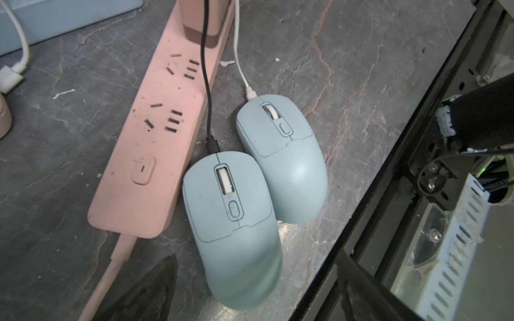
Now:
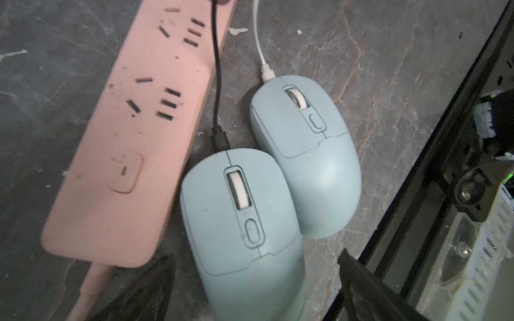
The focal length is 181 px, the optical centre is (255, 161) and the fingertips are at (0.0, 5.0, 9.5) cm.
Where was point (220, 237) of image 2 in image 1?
[210, 213]
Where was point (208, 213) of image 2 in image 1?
[202, 197]
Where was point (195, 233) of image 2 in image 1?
[192, 212]
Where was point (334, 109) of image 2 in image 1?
[302, 118]
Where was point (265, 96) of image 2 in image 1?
[246, 111]
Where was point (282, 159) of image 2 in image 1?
[259, 158]
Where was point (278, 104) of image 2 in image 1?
[256, 117]
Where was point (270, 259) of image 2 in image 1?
[248, 229]
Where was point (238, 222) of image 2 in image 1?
[223, 203]
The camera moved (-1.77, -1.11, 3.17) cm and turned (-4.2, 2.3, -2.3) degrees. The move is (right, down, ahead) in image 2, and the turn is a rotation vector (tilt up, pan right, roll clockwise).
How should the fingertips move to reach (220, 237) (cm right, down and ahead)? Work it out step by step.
Same point in image 1: (210, 213)
Lens distortion: small
Corrected for the turn = (210, 213) rotated by (4.2, -2.3, 2.3) degrees = (201, 197)
Parallax in y = 197 - 237 = -40 px
Pixels from centre = 197 - 161 = 36 px
Depth = (focal length * move down - pixels from centre * move ahead) / parallax = (181 * (-1.11) - 36 * 3.17) / (-40) = (-200.91 - 114.12) / (-40) = -315.03 / (-40) = 7.9 cm
Right of the camera ≈ -1.5 cm
Down from the camera ≈ 3.1 cm
From the fingertips = (right, down, depth) - fingertips = (-1.5, 3.1, 7.9) - (0.0, 5.0, 9.5) = (-1.5, -1.9, -1.6) cm
Would the fingertips close on that exact spot? no
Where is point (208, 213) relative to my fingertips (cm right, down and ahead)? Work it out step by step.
Same point in image 1: (202, 197)
Lens distortion: small
Corrected for the turn = (202, 197) rotated by (4.2, -2.3, 2.3) degrees = (194, 181)
Parallax in y = 181 - 213 = -32 px
Pixels from centre = 181 - 161 = 20 px
Depth = (focal length * move down - pixels from centre * move ahead) / parallax = (181 * (-1.11) - 20 * 3.17) / (-32) = (-200.91 - 63.4) / (-32) = -264.31 / (-32) = 8.3 cm
Right of the camera ≈ -2.1 cm
Down from the camera ≈ 2.2 cm
From the fingertips = (right, down, depth) - fingertips = (-2.1, 2.2, 8.3) - (0.0, 5.0, 9.5) = (-2.1, -2.8, -1.2) cm
Would the fingertips close on that exact spot? no
